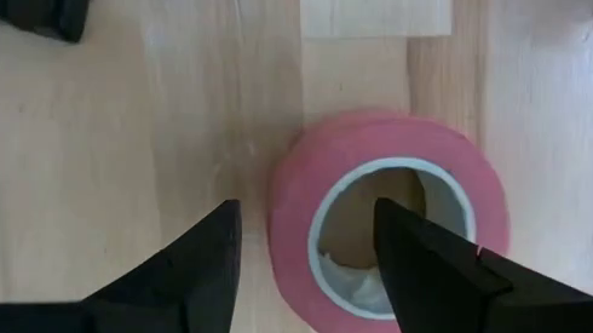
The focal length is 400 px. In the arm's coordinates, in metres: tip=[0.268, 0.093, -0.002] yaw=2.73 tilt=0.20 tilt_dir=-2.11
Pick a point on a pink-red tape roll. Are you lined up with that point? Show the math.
Pink-red tape roll: at (301, 217)
Spot straight below the gripper: (316, 221)
Offset right in the image ≈ -0.005 m
Offset up in the image ≈ 0.003 m
Image right, in the arm's axes = (cos(yaw), sin(yaw)) = (cos(2.73), sin(2.73)) = (-0.916, 0.400)
Image up, in the arm's axes = (-sin(yaw), cos(yaw)) = (-0.400, -0.916)
Move = offset right × image right + offset up × image up = -0.005 × (-0.916, 0.400) + 0.003 × (-0.400, -0.916) = (0.003, -0.005) m
New position = tip + move = (0.268, 0.093) + (0.003, -0.005) = (0.271, 0.088) m
Length of the move = √(0.003² + (-0.005)²) = 0.006 m
Lined up (within 0.02 m)? 0.006 < 0.02, so yes
